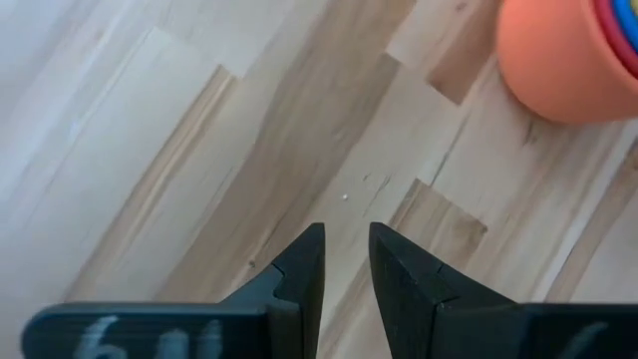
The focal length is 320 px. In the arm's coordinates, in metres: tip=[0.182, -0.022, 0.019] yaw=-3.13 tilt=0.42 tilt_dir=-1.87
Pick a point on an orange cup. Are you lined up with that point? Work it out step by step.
Orange cup: at (552, 28)
Where the gripper would land: (334, 229)
Offset right in the image ≈ 0.068 m
Offset up in the image ≈ 0.071 m
Image right, in the arm's axes = (cos(yaw), sin(yaw)) = (cos(-3.13), sin(-3.13)) = (-1.000, -0.012)
Image up, in the arm's axes = (-sin(yaw), cos(yaw)) = (0.012, -1.000)
Move = offset right × image right + offset up × image up = 0.068 × (-1.000, -0.012) + 0.071 × (0.012, -1.000) = (-0.067, -0.072) m
New position = tip + move = (0.182, -0.022) + (-0.067, -0.072) = (0.115, -0.094) m
Distance to move = √((-0.067)² + (-0.072)²) = 0.098 m
Lined up (within 0.02 m)? 0.098 ≥ 0.02, so no
